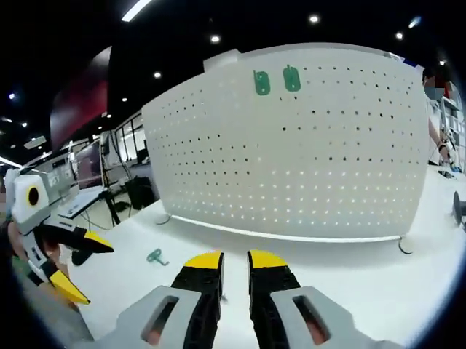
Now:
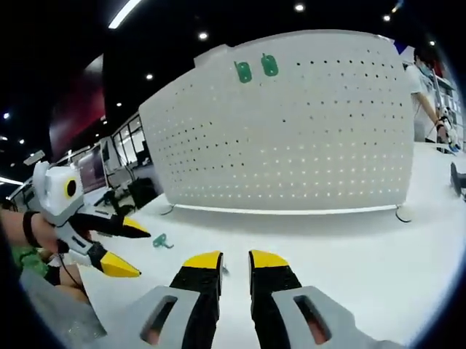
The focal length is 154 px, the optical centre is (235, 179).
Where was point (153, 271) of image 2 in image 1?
[145, 286]
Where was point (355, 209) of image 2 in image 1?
[358, 237]
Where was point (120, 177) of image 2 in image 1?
[118, 172]
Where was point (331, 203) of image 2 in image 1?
[334, 231]
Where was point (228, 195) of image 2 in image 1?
[229, 212]
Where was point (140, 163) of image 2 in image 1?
[140, 161]
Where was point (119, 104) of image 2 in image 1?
[124, 99]
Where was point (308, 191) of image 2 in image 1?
[312, 218]
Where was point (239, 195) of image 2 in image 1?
[241, 215]
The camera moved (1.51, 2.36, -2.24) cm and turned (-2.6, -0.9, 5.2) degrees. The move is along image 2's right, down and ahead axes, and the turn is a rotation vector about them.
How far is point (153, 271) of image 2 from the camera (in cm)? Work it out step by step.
In image 1: (145, 286)
Lens distortion: too large to triangulate
Depth by eye ≈ 23.8 cm
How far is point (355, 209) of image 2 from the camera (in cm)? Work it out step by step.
In image 1: (358, 237)
Lens distortion: too large to triangulate
Depth by eye ≈ 26.1 cm
